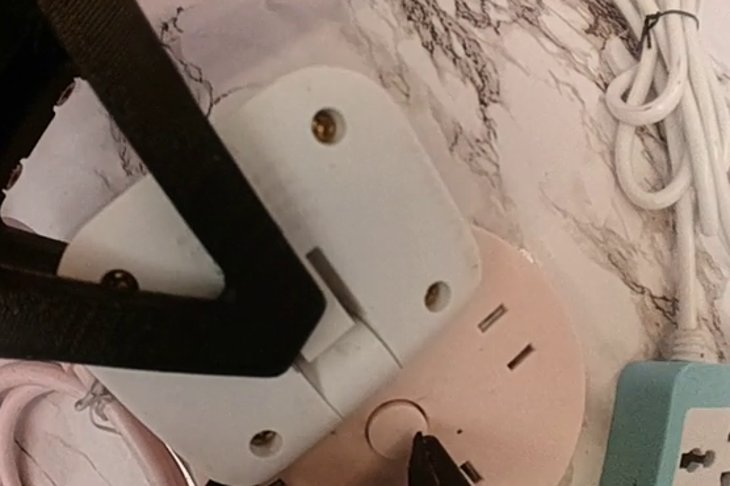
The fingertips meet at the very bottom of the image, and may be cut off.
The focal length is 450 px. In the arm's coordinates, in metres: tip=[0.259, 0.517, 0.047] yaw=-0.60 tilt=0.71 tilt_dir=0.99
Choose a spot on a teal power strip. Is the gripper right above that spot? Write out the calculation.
Teal power strip: at (679, 457)
Where the gripper would land: (330, 464)
Offset right in the picture ≈ 0.105 m
Offset up in the picture ≈ -0.015 m
Picture right, in the arm's axes = (cos(yaw), sin(yaw)) = (cos(-0.60), sin(-0.60)) = (0.825, -0.565)
Picture up, in the arm's axes = (-sin(yaw), cos(yaw)) = (0.565, 0.825)
Move = offset right × picture right + offset up × picture up = 0.105 × (0.825, -0.565) + (-0.015) × (0.565, 0.825) = (0.078, -0.072) m
New position = tip + move = (0.259, 0.517) + (0.078, -0.072) = (0.337, 0.445) m
Distance to move = √(0.078² + (-0.072)²) = 0.106 m
Lined up (within 0.02 m)? 0.106 ≥ 0.02, so no
